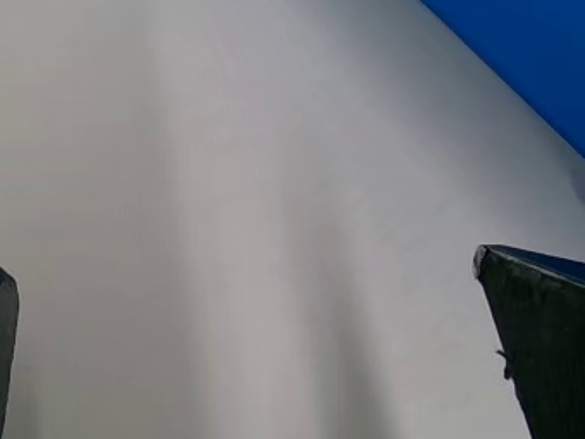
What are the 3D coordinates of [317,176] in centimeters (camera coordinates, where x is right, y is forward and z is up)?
(0.6, 17.7, 1.1)

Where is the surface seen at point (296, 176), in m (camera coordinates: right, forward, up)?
(0.001, 0.176, 0.011)

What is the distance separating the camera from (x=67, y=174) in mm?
174

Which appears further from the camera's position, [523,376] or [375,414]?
[375,414]

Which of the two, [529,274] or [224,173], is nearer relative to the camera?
[529,274]

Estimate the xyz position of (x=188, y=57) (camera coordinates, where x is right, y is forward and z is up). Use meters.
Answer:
(-0.030, 0.189, 0.046)

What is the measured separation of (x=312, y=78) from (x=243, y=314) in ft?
0.23

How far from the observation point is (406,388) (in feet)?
0.51

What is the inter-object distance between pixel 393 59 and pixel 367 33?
11 mm

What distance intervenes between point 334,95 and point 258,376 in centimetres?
8.0

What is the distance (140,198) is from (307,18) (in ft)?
0.25

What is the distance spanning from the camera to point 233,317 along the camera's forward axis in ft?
0.52

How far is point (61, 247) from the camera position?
166 mm

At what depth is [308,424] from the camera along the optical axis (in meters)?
0.15

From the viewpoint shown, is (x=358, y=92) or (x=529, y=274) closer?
(x=529, y=274)

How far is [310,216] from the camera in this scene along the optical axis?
0.17 metres

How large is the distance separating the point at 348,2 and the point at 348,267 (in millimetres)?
86

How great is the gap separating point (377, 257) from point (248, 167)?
4.0cm

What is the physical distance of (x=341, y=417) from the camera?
151 millimetres

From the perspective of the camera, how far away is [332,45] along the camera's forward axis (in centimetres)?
19.7

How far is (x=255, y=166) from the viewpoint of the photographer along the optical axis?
177 millimetres
